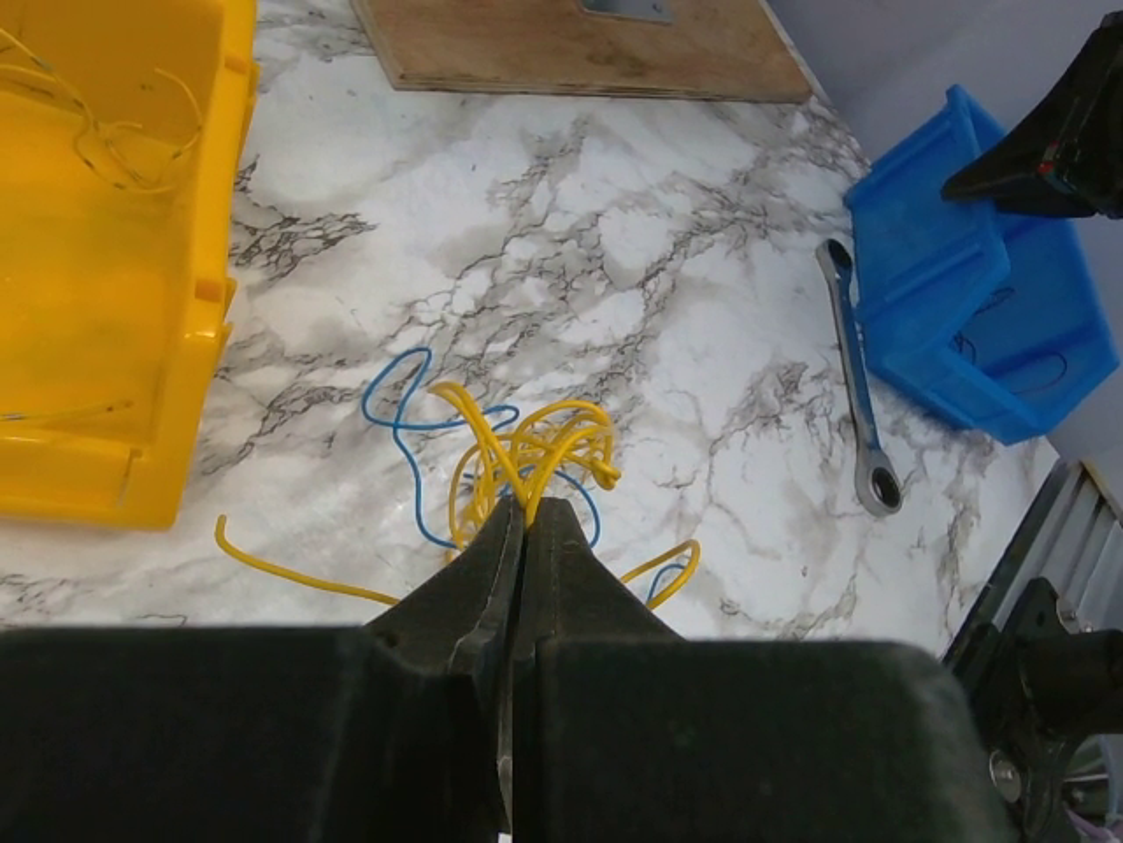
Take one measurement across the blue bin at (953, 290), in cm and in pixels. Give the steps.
Physical size ≈ 24.5 cm
Opposite edges: (867, 177), (1081, 399)
Apparent size = √((1081 − 867)² + (399 − 177)²) = 308 px
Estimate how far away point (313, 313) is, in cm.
29.4
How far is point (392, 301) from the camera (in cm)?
31.8
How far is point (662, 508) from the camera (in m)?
0.360
